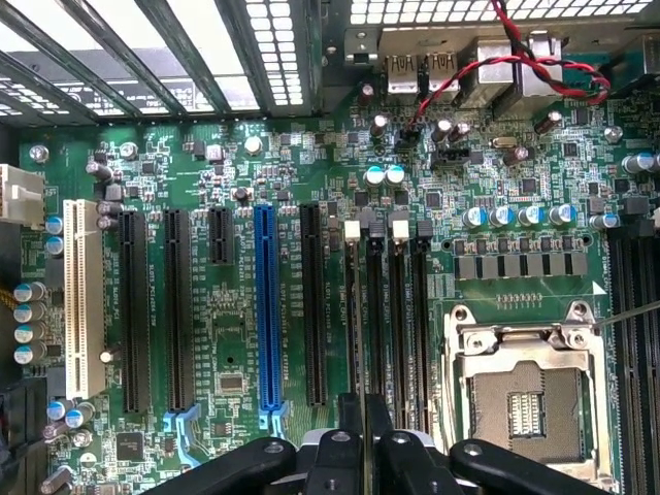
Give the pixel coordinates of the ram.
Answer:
[361,351]

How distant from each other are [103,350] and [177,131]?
106mm

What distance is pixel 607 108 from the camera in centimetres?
19.1

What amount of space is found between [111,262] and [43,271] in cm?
3.2

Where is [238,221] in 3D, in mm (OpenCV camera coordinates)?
(-42, -14, 188)

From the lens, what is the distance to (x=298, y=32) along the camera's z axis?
122 millimetres

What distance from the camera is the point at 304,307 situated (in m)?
0.18

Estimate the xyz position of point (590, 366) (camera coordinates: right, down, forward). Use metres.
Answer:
(0.121, 0.053, 0.186)

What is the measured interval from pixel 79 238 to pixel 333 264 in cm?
11.1

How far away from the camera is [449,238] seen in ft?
0.62

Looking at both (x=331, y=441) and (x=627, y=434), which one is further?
(x=627, y=434)

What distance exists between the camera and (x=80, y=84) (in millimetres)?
152

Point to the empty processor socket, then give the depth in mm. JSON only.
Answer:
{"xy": [525, 397], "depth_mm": 184}

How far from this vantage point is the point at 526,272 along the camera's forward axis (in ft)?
0.60

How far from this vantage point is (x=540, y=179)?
7.48 inches

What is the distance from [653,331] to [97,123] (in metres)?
0.28

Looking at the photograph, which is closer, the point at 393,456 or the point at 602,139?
the point at 393,456

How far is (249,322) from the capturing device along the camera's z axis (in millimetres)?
187
